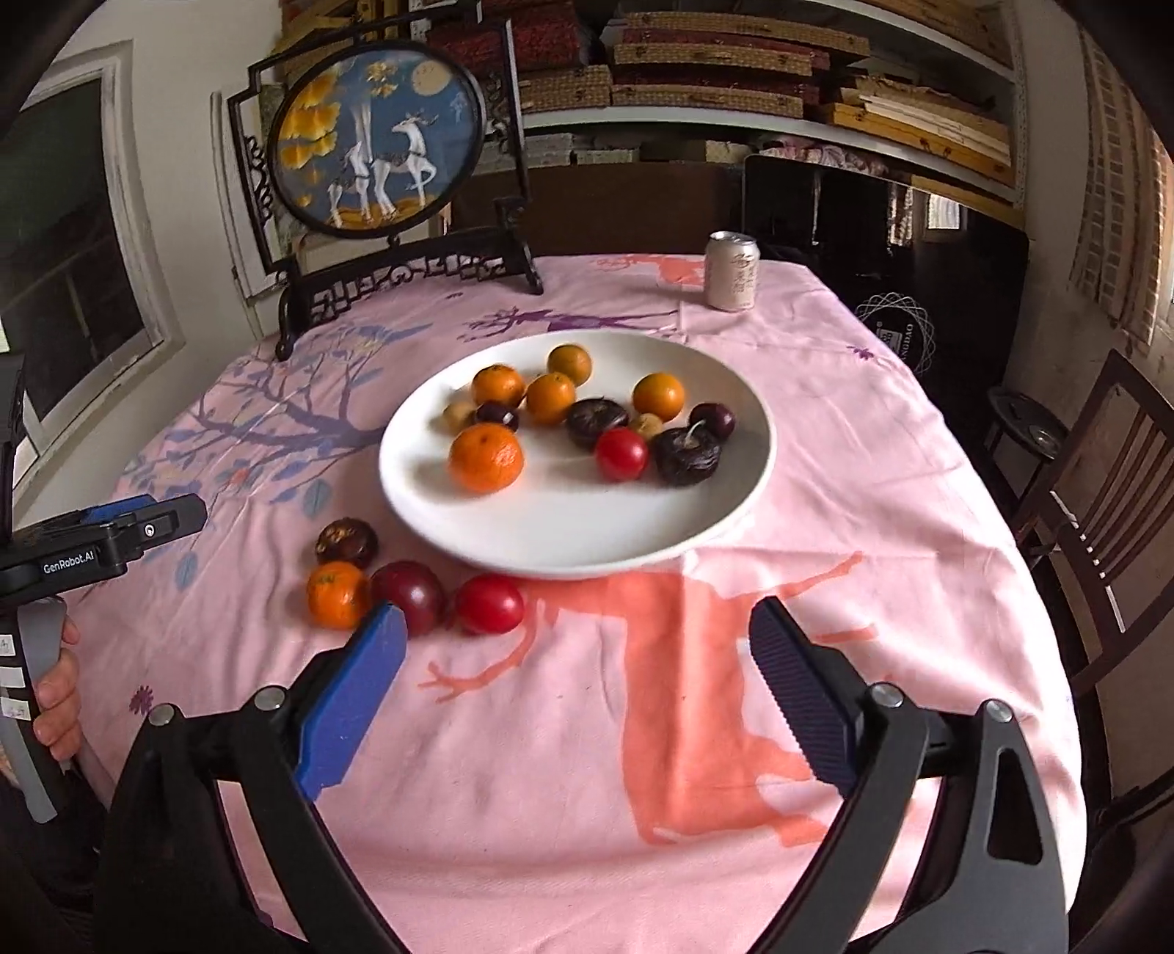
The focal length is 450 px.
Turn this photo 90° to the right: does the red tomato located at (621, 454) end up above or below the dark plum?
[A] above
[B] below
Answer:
[B] below
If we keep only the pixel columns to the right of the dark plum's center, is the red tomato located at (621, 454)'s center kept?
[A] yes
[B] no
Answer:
[A] yes
